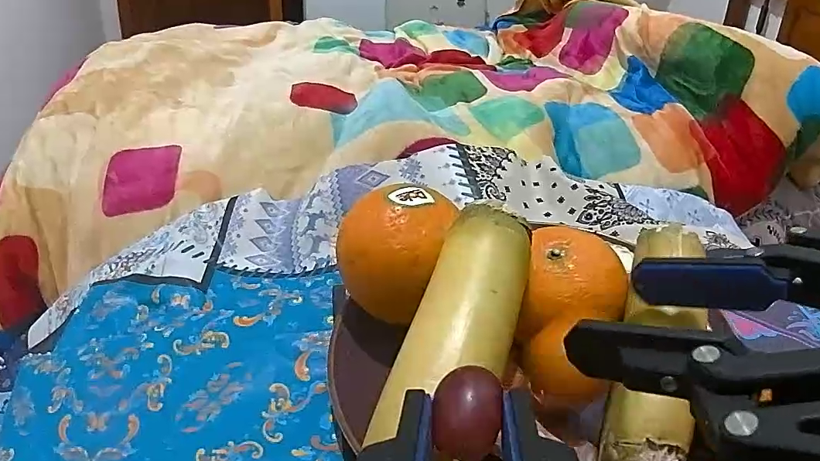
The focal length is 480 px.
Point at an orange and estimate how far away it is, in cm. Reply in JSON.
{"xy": [393, 233], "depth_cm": 19.4}
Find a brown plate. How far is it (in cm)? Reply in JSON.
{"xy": [363, 345], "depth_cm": 21.0}
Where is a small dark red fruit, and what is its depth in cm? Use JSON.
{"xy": [466, 411], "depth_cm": 11.4}
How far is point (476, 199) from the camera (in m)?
0.38
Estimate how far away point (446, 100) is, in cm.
57.3
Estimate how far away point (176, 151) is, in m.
0.40
